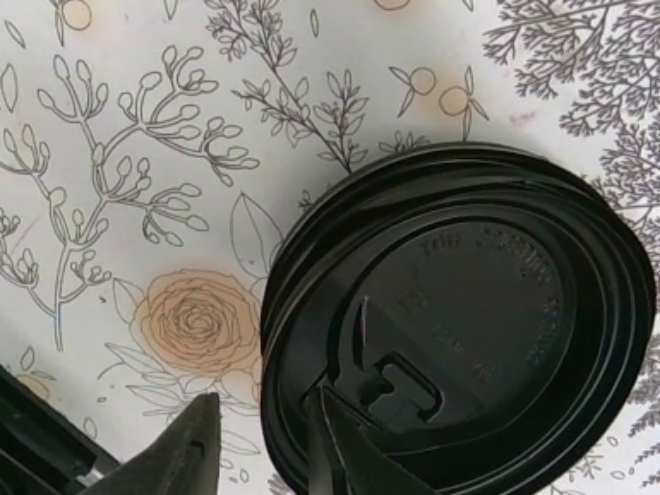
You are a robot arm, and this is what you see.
Operator: Who's closer to the camera, the spot at column 2, row 21 or the spot at column 96, row 453? Use a full sentence.
Robot: The nearer to the camera, of the spot at column 2, row 21 and the spot at column 96, row 453, is the spot at column 2, row 21.
Operator: Checking: how far is the spot at column 494, row 35 from the spot at column 504, row 463? Use a full sentence.
Robot: A straight line from the spot at column 494, row 35 to the spot at column 504, row 463 would be 4.2 inches long.
Operator: From this vantage point, how far off is the spot at column 235, row 190? Use a full sentence.
Robot: The depth of the spot at column 235, row 190 is 6.9 inches.
